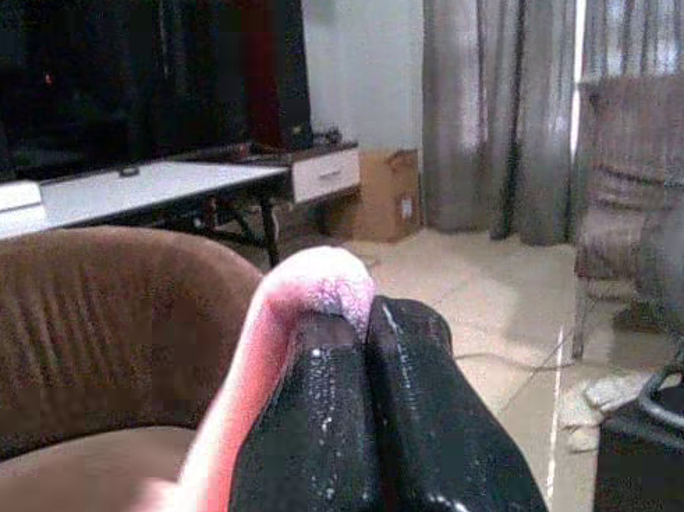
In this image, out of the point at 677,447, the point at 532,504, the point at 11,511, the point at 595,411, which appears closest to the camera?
the point at 532,504

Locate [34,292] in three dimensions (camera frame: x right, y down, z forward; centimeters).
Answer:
(-54.9, 6.6, 97.9)

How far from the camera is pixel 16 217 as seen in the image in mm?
1318

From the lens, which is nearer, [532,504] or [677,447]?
[532,504]

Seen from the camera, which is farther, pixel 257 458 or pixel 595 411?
pixel 595 411

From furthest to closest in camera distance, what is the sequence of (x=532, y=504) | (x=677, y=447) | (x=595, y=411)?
(x=595, y=411) > (x=677, y=447) > (x=532, y=504)

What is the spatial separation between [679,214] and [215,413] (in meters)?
1.076

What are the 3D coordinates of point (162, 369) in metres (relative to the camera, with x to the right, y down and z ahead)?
(-0.322, 0.203, 0.991)

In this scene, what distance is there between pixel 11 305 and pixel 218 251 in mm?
371

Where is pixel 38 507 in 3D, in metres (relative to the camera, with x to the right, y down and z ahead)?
(-0.447, 0.370, 0.795)

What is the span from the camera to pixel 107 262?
3.353 ft

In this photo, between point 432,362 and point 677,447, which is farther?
point 677,447

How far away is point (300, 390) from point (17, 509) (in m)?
0.935

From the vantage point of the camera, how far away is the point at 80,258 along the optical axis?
40.18 inches

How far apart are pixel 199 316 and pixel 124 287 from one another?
172mm

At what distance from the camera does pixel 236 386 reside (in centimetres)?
10.1

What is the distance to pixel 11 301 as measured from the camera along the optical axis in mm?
964

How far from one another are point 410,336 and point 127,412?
41.33 inches

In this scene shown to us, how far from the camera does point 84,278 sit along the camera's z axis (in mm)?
1007

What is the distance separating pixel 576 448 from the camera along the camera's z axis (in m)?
1.414

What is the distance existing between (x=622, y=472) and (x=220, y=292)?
77.9 cm

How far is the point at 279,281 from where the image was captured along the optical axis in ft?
0.319

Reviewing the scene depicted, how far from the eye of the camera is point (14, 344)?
94.7cm
